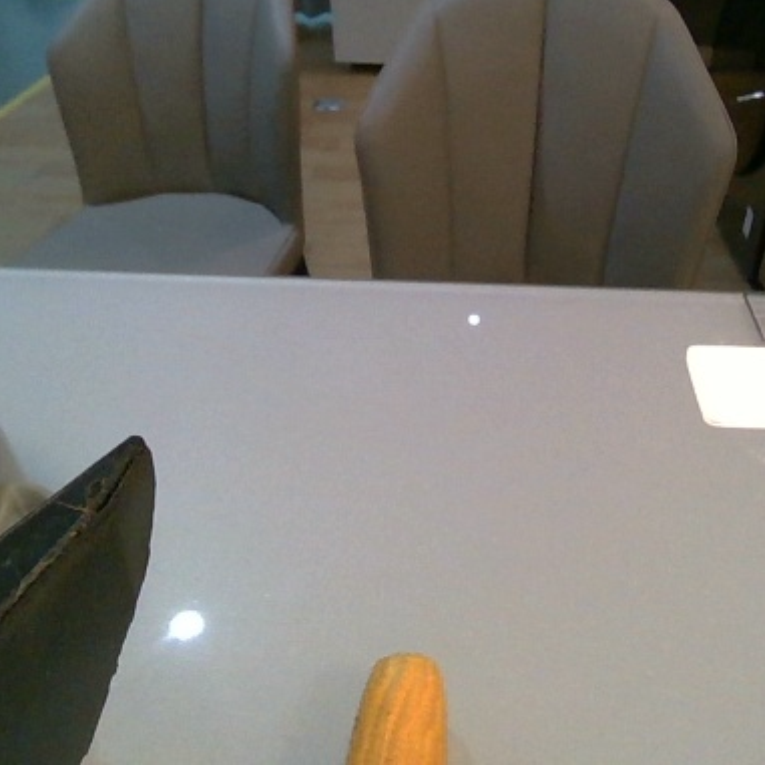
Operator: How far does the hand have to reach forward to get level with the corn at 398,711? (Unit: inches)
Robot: 5.7 in
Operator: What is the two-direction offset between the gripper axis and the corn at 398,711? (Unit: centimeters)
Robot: Left: 1.7 cm, then down: 28.1 cm
